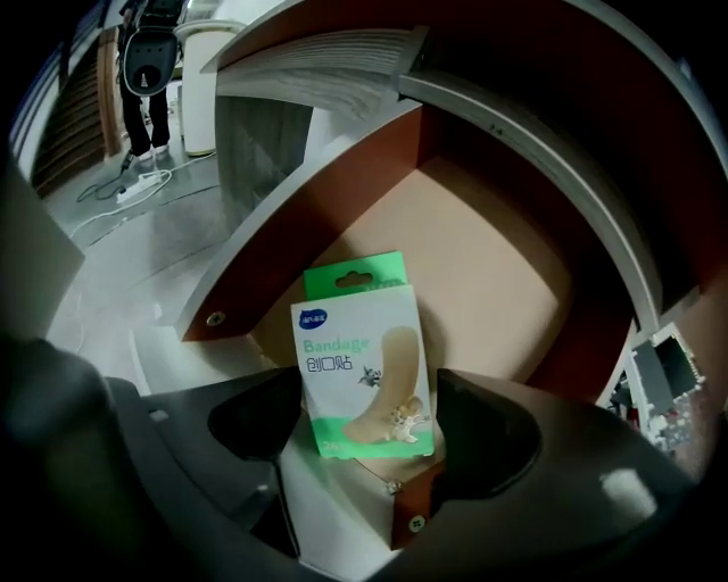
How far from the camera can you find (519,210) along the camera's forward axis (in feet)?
0.310
